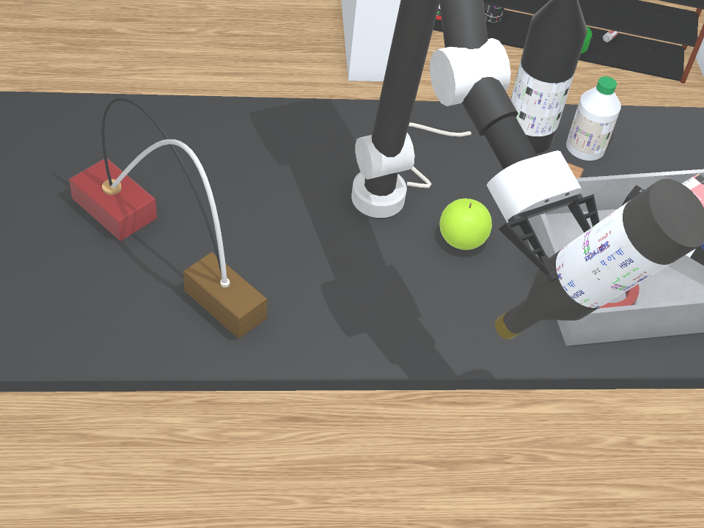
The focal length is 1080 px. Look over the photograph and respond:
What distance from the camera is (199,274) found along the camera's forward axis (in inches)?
60.43

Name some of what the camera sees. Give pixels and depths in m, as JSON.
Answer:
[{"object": "bottle", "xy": [594, 121], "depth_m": 1.762}]

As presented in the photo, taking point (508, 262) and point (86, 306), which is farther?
point (508, 262)

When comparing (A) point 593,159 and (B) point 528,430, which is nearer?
(A) point 593,159

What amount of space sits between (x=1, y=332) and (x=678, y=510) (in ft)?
5.226

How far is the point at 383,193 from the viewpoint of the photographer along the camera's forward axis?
1.680 m

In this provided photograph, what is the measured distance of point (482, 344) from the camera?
155.9 centimetres

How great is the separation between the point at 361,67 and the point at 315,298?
1.762m

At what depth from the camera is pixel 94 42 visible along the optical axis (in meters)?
3.285

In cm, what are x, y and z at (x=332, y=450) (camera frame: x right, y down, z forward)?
(-4.4, 42.2, 244.7)

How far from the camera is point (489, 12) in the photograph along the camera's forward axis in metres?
3.473

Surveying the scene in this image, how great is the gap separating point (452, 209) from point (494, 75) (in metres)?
0.438

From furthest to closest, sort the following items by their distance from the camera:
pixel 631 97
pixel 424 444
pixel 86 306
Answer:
pixel 631 97
pixel 424 444
pixel 86 306

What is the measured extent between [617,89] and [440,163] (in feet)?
5.709

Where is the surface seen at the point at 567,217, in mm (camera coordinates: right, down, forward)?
(344, -75, 1732)

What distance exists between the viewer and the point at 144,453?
94.56 inches

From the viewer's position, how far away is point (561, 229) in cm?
171.4

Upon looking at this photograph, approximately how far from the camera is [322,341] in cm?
153.9
